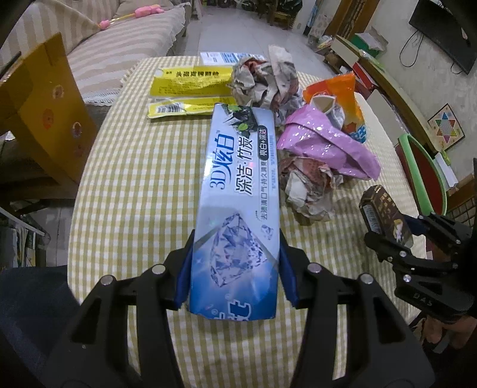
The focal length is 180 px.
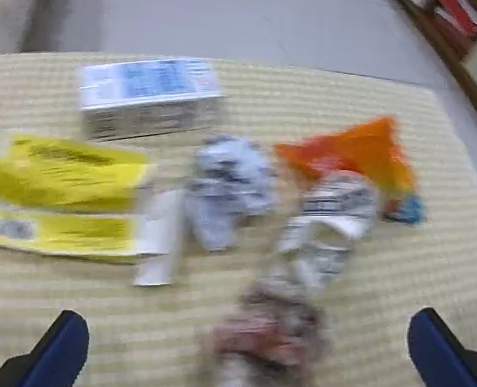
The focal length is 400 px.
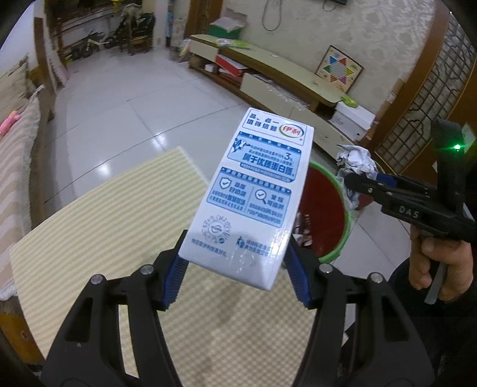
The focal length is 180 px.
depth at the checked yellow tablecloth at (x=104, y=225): 25.5 cm.
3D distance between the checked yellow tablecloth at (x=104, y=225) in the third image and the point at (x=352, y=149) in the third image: 40.9 cm.
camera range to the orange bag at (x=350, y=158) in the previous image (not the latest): 27.0 cm.
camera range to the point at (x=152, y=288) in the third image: 6.4 cm.
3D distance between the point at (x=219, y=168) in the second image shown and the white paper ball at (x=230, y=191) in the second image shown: 1.6 cm.
